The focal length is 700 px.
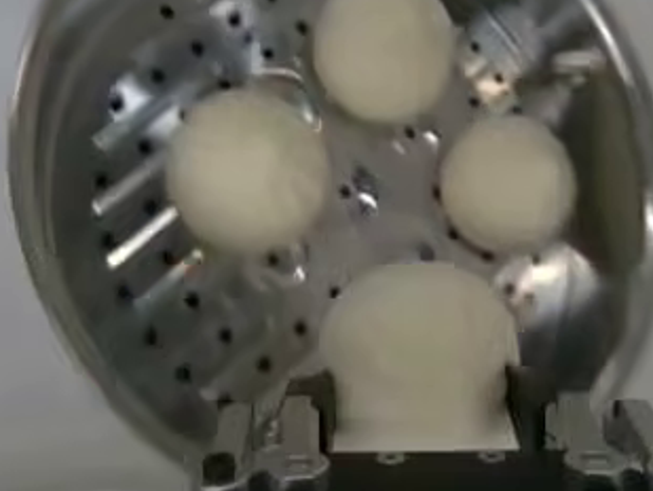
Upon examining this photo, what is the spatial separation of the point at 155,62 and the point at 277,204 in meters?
0.101

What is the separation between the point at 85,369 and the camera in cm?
25.0

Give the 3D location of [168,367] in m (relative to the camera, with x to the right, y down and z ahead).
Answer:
(-0.070, 0.055, 0.323)

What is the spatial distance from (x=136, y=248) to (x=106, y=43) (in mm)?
98

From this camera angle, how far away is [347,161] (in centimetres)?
36.3

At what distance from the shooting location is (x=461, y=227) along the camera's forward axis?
35.1 cm

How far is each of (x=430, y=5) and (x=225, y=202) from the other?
0.138 meters

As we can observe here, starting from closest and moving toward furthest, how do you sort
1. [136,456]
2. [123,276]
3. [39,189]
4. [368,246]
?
1. [39,189]
2. [123,276]
3. [368,246]
4. [136,456]

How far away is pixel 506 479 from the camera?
0.153 m

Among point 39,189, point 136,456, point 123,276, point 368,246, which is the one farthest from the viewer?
point 136,456

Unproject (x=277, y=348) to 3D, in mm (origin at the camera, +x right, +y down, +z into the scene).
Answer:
(-22, 49, 340)

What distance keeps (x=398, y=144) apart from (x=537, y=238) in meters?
0.089

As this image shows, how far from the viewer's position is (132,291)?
324mm

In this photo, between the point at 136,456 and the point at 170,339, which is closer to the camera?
the point at 170,339

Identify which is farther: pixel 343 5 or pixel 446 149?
pixel 446 149

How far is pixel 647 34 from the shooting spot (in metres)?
0.548

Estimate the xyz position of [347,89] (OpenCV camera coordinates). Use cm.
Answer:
(1.1, -7.6, 33.9)

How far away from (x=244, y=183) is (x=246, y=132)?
2.2cm

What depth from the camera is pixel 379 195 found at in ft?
1.198

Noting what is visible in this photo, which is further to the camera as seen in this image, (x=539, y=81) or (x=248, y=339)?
(x=539, y=81)

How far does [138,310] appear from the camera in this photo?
323 mm

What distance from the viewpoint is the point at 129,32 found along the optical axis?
341 mm

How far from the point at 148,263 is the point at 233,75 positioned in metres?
0.103
